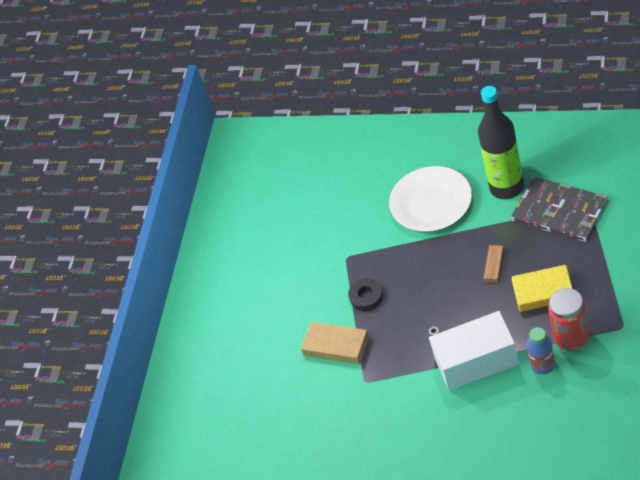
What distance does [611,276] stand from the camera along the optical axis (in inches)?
128.65

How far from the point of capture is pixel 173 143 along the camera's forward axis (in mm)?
3523

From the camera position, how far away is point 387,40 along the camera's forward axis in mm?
4776

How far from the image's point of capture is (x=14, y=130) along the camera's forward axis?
4.878m

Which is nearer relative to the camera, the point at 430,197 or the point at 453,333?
the point at 453,333

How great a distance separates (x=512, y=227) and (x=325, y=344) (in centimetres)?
47.7

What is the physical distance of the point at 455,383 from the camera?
3168mm

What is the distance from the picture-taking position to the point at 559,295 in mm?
3115

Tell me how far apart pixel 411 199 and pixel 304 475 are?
69.7cm

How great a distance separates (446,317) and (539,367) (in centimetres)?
24.4

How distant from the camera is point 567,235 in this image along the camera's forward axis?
3.349 metres

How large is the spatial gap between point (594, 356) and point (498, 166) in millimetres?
464

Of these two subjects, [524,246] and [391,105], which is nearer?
[524,246]

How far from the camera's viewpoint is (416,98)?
15.114ft

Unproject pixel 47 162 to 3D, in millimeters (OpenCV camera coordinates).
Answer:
(-808, -230, 4764)

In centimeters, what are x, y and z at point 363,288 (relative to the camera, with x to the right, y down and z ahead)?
(9.1, 10.2, 336.7)

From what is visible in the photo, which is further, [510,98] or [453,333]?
[510,98]
